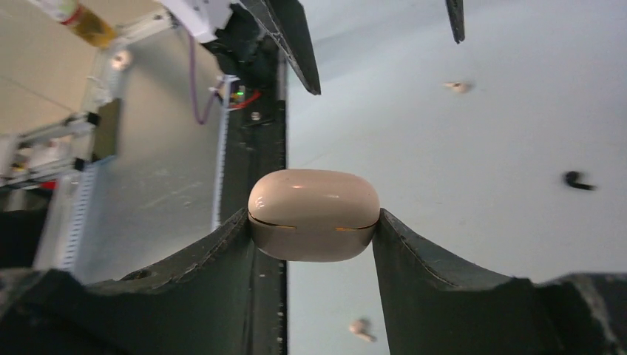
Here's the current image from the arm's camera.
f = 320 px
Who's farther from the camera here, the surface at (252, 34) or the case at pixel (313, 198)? the surface at (252, 34)
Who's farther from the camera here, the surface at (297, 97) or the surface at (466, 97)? the surface at (297, 97)
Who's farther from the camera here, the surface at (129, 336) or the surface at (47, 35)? the surface at (47, 35)
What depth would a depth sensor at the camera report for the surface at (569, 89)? about 403 millimeters
